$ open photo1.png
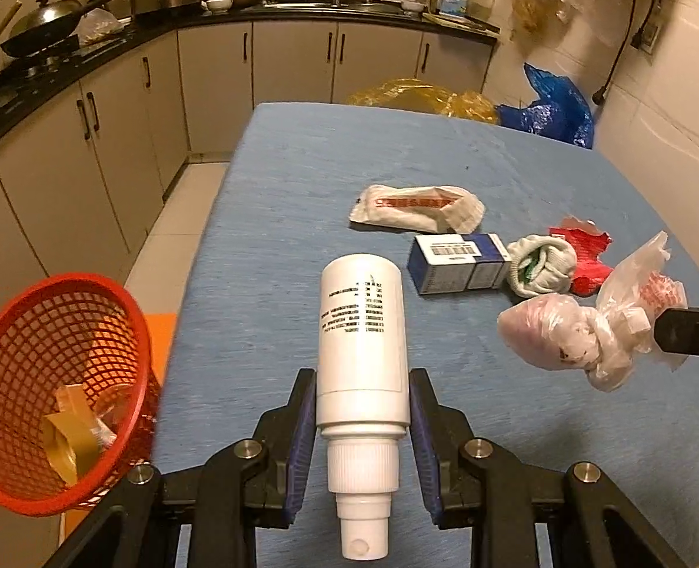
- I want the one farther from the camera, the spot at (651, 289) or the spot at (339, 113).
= spot at (339, 113)
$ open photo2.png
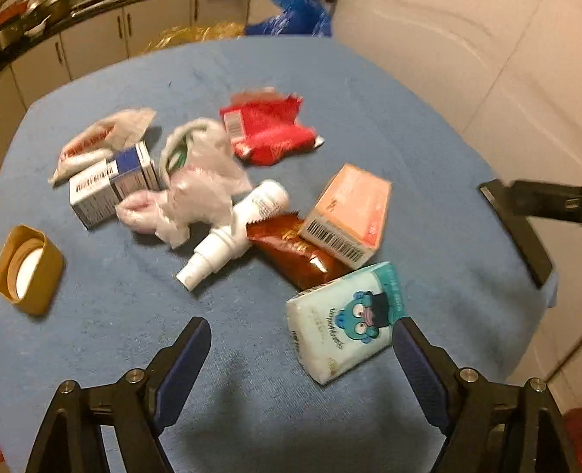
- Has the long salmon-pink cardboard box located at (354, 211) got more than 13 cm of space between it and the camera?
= yep
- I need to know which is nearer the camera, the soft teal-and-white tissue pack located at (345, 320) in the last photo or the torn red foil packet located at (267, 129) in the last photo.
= soft teal-and-white tissue pack
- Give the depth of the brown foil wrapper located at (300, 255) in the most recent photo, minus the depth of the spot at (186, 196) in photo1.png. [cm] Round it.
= -137
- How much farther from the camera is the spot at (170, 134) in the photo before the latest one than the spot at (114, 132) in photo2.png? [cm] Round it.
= 122
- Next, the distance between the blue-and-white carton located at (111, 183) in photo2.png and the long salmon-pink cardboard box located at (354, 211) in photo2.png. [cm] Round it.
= 18
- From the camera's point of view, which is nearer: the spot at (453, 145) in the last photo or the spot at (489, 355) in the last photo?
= spot at (489, 355) in the last photo
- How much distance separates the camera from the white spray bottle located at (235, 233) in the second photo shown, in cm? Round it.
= 17
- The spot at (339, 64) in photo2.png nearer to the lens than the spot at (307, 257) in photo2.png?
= nope
